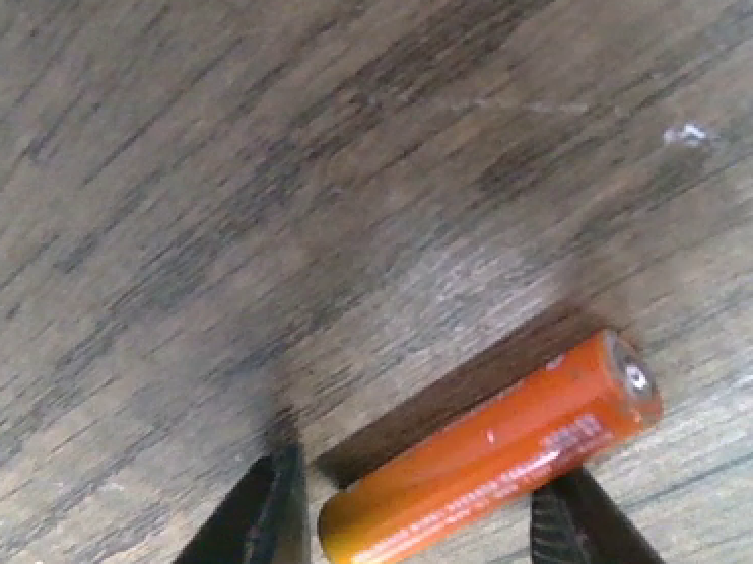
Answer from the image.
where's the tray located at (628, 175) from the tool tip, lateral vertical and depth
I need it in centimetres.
I don't see the tray anywhere in the frame.

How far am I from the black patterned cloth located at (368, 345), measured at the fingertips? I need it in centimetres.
I'd need a view that shows the black patterned cloth, and this one doesn't.

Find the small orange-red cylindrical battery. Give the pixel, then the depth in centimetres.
(486, 453), 8.4 centimetres

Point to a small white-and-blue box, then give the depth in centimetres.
I don't see any small white-and-blue box in this image.

